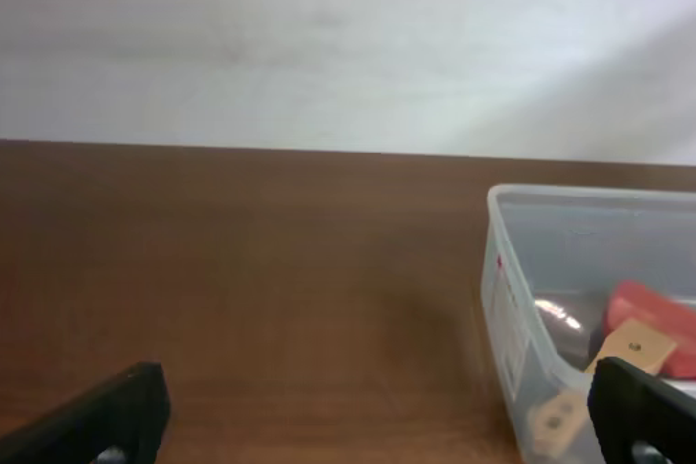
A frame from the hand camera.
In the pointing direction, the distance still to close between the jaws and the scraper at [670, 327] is 7.4 inches.
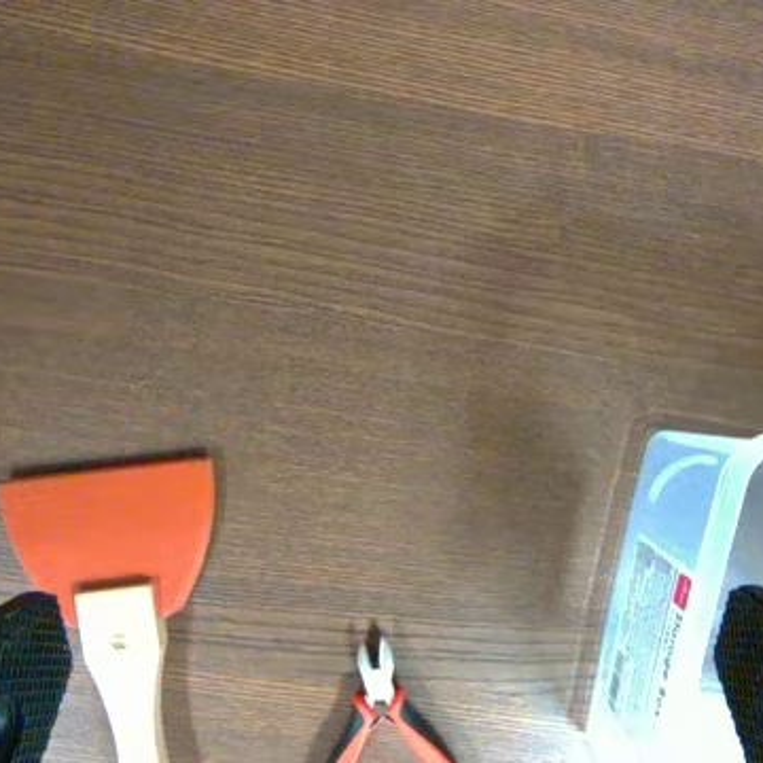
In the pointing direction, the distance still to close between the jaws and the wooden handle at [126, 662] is 6.0 inches.
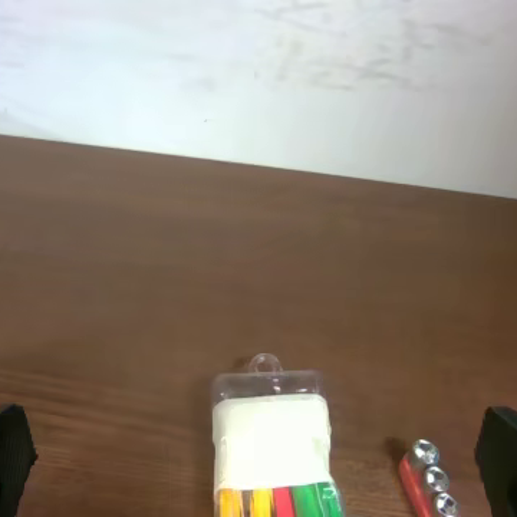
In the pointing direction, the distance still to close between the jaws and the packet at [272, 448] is 4.3 inches.
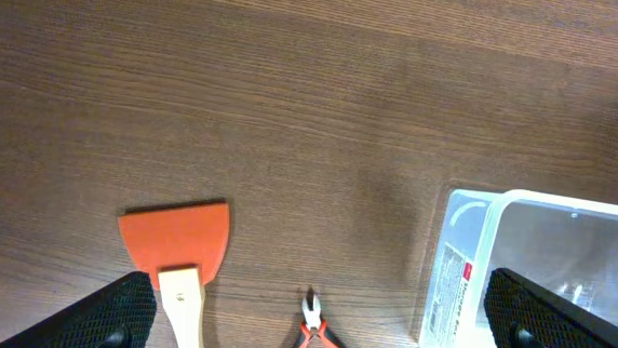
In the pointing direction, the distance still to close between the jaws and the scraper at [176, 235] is 7.3 inches.
